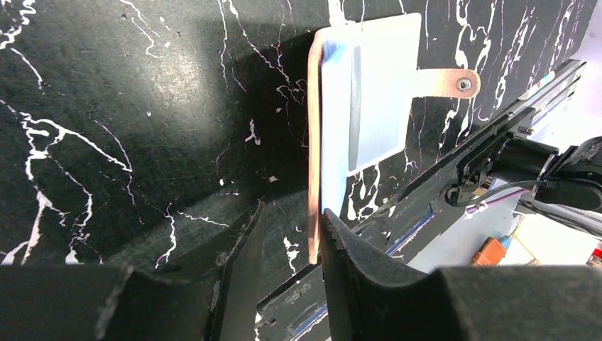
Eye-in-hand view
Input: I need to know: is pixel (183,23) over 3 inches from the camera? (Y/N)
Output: Y
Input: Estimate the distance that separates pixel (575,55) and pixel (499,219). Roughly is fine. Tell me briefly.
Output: 13 inches or so.
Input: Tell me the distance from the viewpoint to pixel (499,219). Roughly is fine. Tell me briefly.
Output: 25 inches.
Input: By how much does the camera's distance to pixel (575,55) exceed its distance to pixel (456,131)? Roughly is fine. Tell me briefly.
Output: That's about 7 inches.
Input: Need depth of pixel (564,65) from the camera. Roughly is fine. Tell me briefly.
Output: It's about 19 inches away.
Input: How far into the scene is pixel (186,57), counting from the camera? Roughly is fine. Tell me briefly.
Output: Roughly 5 inches from the viewpoint.
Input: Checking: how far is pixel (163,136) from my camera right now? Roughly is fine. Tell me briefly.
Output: About 5 inches.
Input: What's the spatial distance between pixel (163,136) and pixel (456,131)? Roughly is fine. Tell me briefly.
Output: My estimate is 12 inches.
